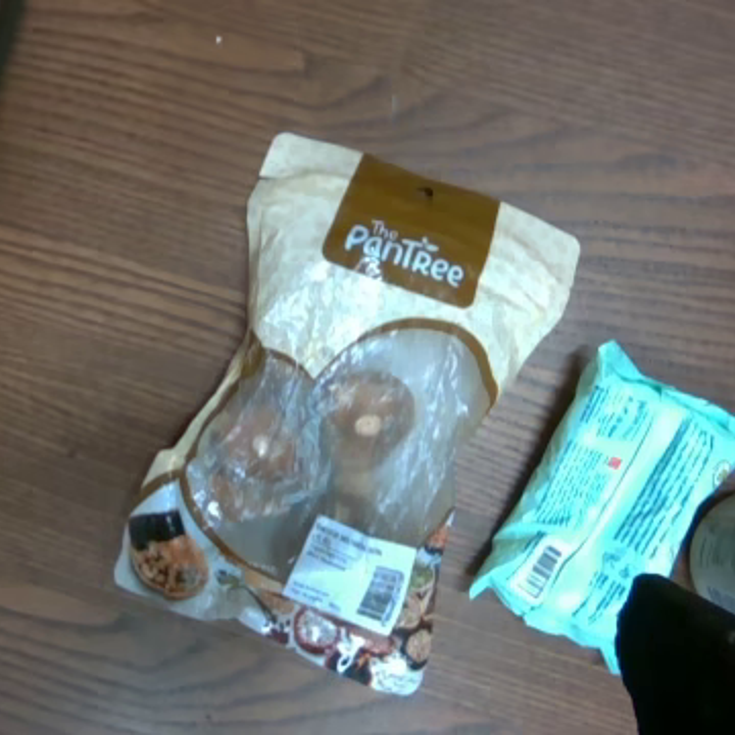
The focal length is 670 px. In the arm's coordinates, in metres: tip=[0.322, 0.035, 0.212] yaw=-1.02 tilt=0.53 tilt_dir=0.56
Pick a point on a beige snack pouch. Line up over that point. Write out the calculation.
Beige snack pouch: pixel (344, 388)
Spot straight below the gripper: (295, 482)
Gap right in the picture ~ 0.020 m
Gap up in the picture ~ 0.040 m
Picture right, in the arm's axes = (cos(yaw), sin(yaw)) = (cos(-1.02), sin(-1.02)) = (0.523, -0.852)
Picture up, in the arm's axes = (-sin(yaw), cos(yaw)) = (0.852, 0.523)
Move = gap right * picture right + gap up * picture up = 0.020 * (0.523, -0.852) + 0.040 * (0.852, 0.523) = (0.045, 0.004) m
Goal = tip + move = (0.322, 0.035) + (0.045, 0.004) = (0.367, 0.039) m
Distance to move = sqrt(0.045**2 + 0.004**2) = 0.045 m
Lined up before the move (within 0.02 m)? 0.045 >= 0.02, so no
